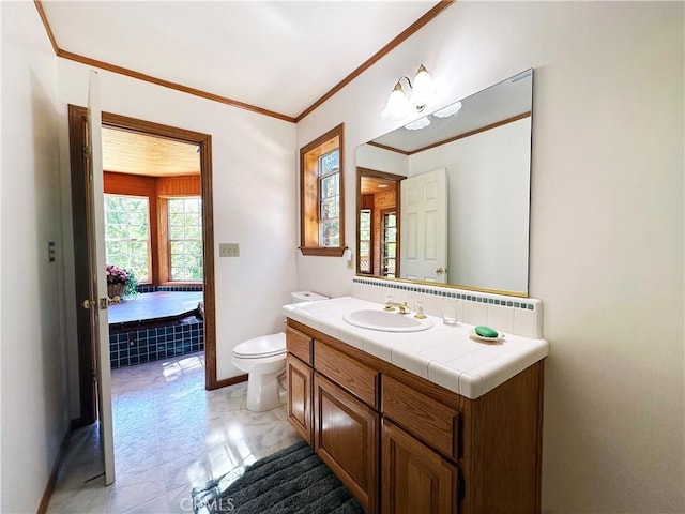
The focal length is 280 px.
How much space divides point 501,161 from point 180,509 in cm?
215

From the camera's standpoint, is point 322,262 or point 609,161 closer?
point 609,161

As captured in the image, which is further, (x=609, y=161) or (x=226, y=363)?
(x=226, y=363)

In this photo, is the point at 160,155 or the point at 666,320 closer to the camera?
the point at 666,320

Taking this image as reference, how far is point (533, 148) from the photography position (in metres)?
1.13

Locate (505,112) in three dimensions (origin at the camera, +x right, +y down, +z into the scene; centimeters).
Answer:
(71, -62, 122)

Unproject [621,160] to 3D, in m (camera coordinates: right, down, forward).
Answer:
(0.91, -0.32, 0.92)

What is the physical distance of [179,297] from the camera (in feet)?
14.3

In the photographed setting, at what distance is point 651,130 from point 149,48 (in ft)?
8.14

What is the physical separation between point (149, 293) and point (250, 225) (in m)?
3.26

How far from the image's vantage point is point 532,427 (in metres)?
1.08

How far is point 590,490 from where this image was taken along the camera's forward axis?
39.7 inches

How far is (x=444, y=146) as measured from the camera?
4.95ft

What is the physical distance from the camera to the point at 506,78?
3.92ft

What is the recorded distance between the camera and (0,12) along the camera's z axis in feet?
3.22

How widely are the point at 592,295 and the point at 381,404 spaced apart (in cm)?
85

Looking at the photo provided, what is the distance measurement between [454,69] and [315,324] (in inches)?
56.8

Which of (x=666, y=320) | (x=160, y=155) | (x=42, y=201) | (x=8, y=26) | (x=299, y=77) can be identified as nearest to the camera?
(x=666, y=320)

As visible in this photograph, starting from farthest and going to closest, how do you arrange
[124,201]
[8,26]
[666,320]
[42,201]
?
[124,201] → [42,201] → [8,26] → [666,320]

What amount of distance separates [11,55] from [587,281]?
230cm

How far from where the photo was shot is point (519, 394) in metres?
1.00

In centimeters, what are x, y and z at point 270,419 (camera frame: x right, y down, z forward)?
(-50, 112, 196)

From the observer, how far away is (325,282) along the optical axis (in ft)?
7.76
